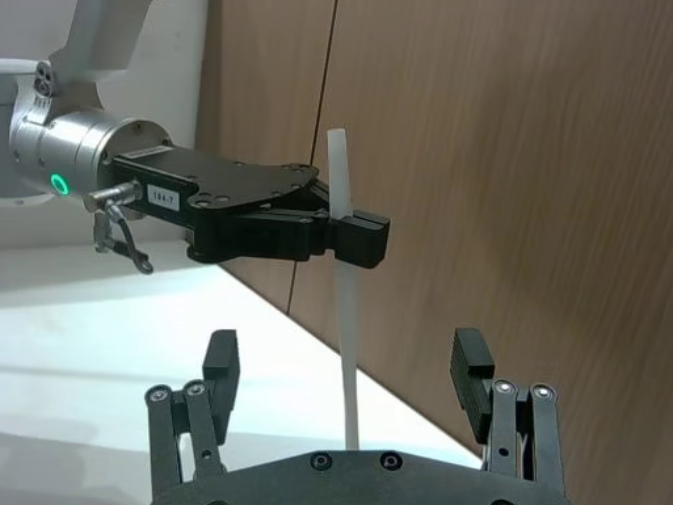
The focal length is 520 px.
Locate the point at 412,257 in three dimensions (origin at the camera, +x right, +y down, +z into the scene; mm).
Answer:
(83, 5, 574)

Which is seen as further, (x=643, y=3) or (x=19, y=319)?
(x=19, y=319)

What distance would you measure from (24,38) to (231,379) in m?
0.781

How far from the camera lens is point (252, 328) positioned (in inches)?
27.53

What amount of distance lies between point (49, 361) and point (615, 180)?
0.571m

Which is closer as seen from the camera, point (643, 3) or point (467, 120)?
point (643, 3)

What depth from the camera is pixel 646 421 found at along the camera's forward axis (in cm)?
40.9

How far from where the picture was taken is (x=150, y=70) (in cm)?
83.6

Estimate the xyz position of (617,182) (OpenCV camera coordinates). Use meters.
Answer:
(0.216, -0.054, 0.404)

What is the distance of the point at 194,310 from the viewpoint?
2.338ft

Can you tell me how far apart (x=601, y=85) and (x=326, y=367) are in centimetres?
42.5

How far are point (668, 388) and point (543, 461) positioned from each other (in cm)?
33.0

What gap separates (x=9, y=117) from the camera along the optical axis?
0.919 ft

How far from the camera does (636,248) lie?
1.309ft

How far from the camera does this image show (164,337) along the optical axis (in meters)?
0.630

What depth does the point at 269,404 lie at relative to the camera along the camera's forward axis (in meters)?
0.553

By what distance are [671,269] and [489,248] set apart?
150mm

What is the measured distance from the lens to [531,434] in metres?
0.140

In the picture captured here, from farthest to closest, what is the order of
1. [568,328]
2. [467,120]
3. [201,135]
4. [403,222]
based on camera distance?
[201,135]
[403,222]
[467,120]
[568,328]

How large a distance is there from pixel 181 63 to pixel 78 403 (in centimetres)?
60.3

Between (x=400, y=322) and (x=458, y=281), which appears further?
(x=400, y=322)

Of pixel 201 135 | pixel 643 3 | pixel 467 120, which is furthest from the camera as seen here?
pixel 201 135

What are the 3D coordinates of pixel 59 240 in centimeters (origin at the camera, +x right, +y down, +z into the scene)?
(-47.0, -2.0, 85.0)
